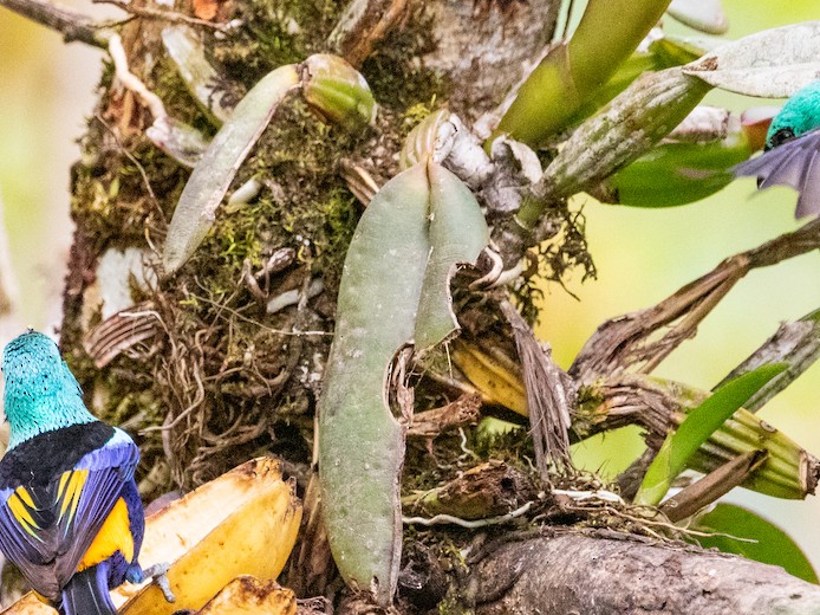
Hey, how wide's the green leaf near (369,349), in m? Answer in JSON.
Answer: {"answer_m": 0.024}
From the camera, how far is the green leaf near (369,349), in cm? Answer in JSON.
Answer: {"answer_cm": 40.9}
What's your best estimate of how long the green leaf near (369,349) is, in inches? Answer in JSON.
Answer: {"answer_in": 3.8}
